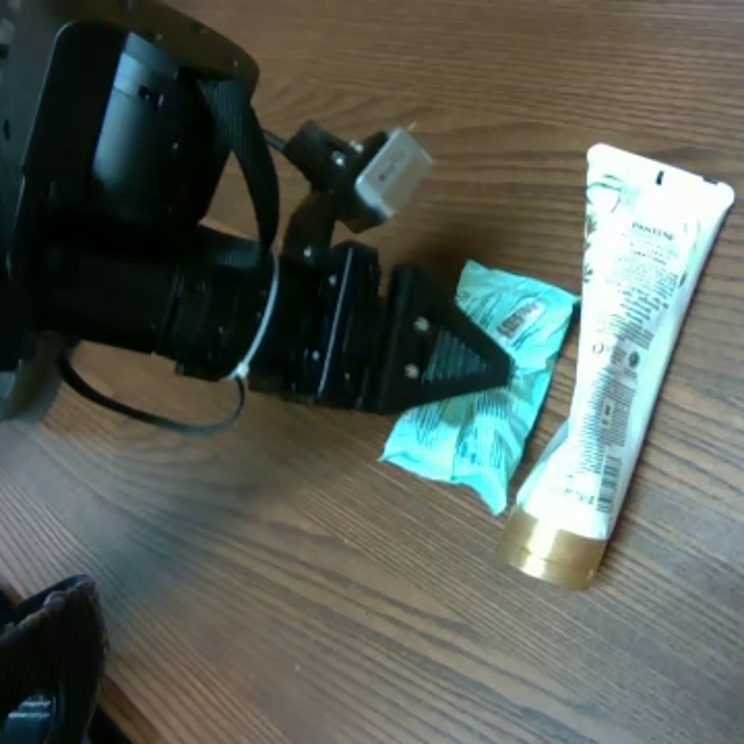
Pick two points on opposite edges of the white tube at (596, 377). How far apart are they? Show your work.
True size ~ 20.3 cm
Endpoints: (534, 576), (664, 166)
Size in the image = sqrt((664 - 534)**2 + (576 - 166)**2) = 430 px
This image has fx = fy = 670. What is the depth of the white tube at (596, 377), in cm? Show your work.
Distance = focal length * true size / size in the image = 670 * 20.3 / 430 = 31.6 cm
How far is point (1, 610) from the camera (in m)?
0.560
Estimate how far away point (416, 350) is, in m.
0.293
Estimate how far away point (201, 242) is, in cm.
26.6
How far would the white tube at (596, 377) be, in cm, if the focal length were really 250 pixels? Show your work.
Distance = focal length * true size / size in the image = 250 * 20.3 / 430 = 11.8 cm
